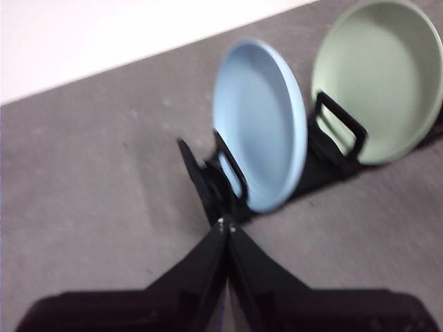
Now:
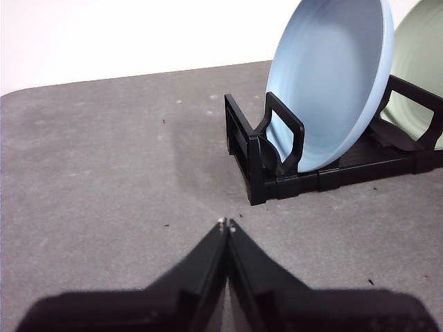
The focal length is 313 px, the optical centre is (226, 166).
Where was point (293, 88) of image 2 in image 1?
[235, 118]
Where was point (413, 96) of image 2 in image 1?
[339, 114]
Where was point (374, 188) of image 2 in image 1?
[311, 203]
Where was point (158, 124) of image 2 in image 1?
[121, 150]
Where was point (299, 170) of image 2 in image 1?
[251, 208]
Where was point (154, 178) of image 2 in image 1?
[130, 220]
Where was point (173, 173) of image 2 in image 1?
[145, 212]
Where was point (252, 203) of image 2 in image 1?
hidden
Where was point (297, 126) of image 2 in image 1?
[240, 176]
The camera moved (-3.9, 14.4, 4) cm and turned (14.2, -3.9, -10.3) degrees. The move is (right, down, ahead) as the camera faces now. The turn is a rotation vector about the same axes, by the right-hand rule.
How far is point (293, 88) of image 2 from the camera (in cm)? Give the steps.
In image 1: (235, 118)
Lens distortion: small
Corrected for the turn = (235, 118) rotated by (-14.2, 3.9, 10.3) degrees = (258, 200)
Parallax in y = 200 - 88 = 112 px
Pixels from centre = 200 - 166 = 34 px
Depth = (focal length * move down - pixels from centre * move ahead) / parallax = (313 * 14.4 - 34 * 4) / 112 = (4507.2 - 136) / 112 = 4371.2 / 112 = 39.0 cm
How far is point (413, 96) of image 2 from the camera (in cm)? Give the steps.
In image 1: (339, 114)
Lens distortion: small
Corrected for the turn = (339, 114) rotated by (-14.2, 3.9, 10.3) degrees = (364, 215)
Parallax in y = 215 - 96 = 119 px
Pixels from centre = 215 - 166 = 49 px
Depth = (focal length * move down - pixels from centre * move ahead) / parallax = (313 * 14.4 - 49 * 4) / 119 = (4507.2 - 196) / 119 = 4311.2 / 119 = 36.2 cm
